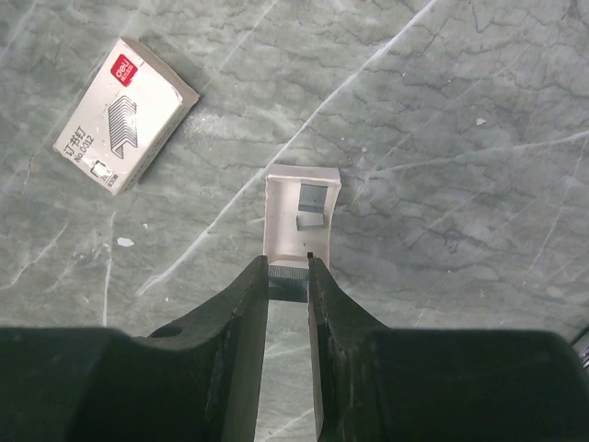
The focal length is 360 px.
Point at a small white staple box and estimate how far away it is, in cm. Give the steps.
Location: (135, 101)
Endpoints: (83, 169), (163, 62)
Span in pixels = sqrt((163 - 83)^2 + (169 - 62)^2) = 134 px
Physical span: about 5.3 cm
Depth = focal length * physical span / span in pixels = 360 * 5.3 / 134 = 14.2 cm
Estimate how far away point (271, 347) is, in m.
0.20
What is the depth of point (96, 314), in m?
0.20
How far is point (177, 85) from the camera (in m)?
0.13
